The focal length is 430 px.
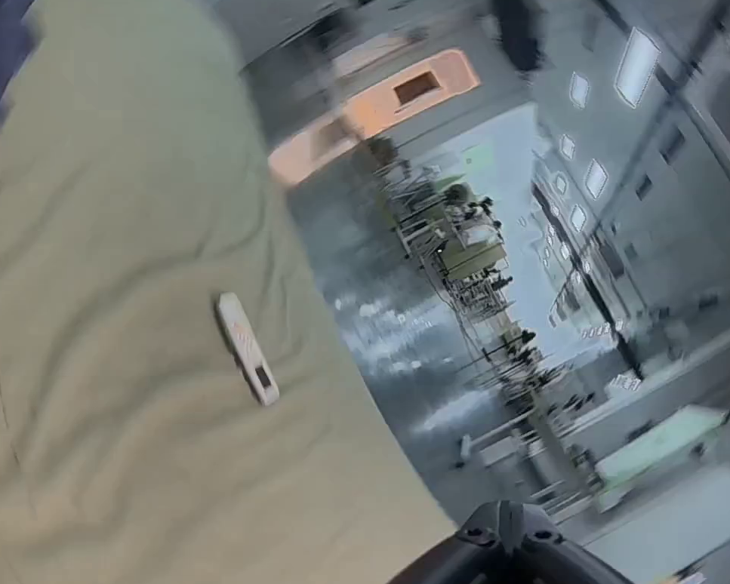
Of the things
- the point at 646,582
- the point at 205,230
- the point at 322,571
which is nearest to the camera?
the point at 322,571

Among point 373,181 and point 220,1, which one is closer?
point 220,1

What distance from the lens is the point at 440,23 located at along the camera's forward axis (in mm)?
6852

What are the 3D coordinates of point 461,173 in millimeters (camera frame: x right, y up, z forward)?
(1589, 2083, 7201)

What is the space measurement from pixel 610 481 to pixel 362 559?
371.8 cm

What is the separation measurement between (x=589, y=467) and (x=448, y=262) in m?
4.573

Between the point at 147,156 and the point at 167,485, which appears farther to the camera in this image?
the point at 147,156

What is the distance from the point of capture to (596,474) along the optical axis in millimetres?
2948

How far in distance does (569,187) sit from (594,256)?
1.343 meters

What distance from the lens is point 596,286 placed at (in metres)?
6.828

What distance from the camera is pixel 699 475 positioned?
8.540 feet

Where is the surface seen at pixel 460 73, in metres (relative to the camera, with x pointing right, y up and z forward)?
(1.441, 3.875, 6.904)

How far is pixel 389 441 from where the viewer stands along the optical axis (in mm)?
919

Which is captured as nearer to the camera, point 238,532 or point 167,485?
point 167,485

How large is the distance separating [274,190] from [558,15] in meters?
7.369

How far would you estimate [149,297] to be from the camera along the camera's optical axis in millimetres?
514

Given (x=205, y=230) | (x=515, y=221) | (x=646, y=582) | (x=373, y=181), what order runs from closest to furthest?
(x=205, y=230), (x=646, y=582), (x=373, y=181), (x=515, y=221)

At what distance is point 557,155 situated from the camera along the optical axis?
688.8 centimetres

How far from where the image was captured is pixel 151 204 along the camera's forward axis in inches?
23.68

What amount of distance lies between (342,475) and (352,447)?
3.80 inches

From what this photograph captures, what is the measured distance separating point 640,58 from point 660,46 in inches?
21.27

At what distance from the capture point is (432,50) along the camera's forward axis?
22.784 feet

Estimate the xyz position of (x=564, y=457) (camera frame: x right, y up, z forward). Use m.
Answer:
(1.410, -1.229, 2.746)
